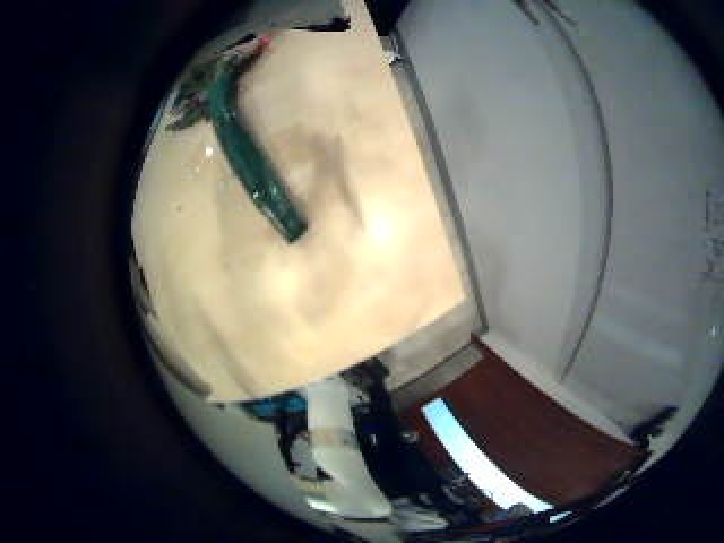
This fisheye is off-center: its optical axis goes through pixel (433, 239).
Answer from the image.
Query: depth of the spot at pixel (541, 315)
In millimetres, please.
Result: 789 mm
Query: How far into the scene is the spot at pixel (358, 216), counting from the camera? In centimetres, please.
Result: 21.2 cm
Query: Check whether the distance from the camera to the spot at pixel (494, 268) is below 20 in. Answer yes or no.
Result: no
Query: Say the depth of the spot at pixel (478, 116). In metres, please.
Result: 0.606 m
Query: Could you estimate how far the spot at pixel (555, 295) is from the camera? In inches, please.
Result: 26.1 in
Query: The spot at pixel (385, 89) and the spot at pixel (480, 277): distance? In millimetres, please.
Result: 1178 mm
